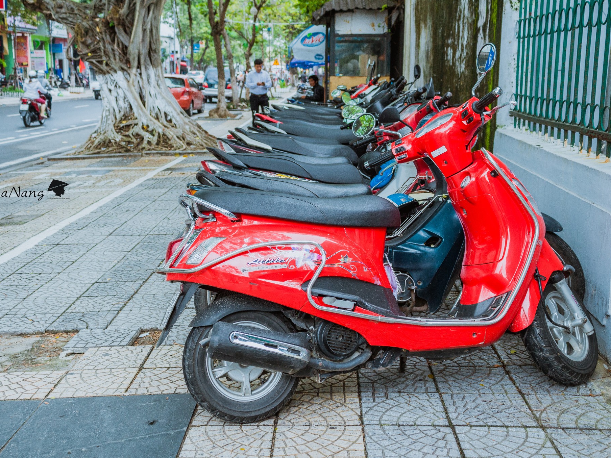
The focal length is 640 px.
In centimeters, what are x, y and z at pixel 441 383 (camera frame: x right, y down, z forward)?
(70, 79, 329)

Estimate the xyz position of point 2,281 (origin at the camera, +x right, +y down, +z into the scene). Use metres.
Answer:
(-2.38, 0.42, 4.95)

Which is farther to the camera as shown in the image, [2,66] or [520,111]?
[2,66]

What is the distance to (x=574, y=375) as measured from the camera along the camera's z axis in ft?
10.2

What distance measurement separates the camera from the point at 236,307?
2.83 metres

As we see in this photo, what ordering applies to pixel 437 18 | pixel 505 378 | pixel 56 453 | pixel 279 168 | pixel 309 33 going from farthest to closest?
pixel 309 33, pixel 437 18, pixel 279 168, pixel 505 378, pixel 56 453

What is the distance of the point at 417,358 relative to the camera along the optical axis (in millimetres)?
3587

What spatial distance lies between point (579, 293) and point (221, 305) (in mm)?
2098

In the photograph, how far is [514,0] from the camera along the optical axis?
16.8ft

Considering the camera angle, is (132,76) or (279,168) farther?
(132,76)

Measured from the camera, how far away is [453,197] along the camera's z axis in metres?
3.22

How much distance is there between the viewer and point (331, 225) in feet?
9.43

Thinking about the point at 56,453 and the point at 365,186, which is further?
the point at 365,186

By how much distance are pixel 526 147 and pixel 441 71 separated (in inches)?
153

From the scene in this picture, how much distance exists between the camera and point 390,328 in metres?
2.89

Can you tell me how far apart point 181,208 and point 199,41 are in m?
55.9

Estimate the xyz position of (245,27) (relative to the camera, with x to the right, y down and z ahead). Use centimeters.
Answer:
(-449, -1512, 4775)

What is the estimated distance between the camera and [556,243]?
11.8 feet

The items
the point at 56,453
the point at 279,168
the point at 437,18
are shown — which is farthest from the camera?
the point at 437,18

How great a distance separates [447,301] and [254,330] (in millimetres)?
1965

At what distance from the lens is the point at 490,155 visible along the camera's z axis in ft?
10.5

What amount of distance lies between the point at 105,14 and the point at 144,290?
9012 mm

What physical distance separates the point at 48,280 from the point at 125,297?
81 centimetres
